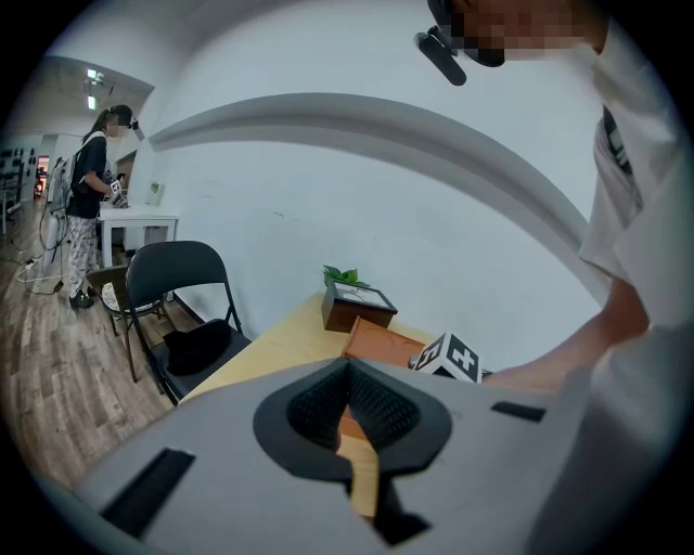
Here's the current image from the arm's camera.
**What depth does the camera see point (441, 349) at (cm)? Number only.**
16.5

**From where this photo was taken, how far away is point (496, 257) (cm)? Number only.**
54.2

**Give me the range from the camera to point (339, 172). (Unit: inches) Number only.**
24.1

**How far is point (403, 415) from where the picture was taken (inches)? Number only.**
2.3

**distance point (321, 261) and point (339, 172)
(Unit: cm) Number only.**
38.7

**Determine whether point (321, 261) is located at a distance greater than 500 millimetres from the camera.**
Yes.

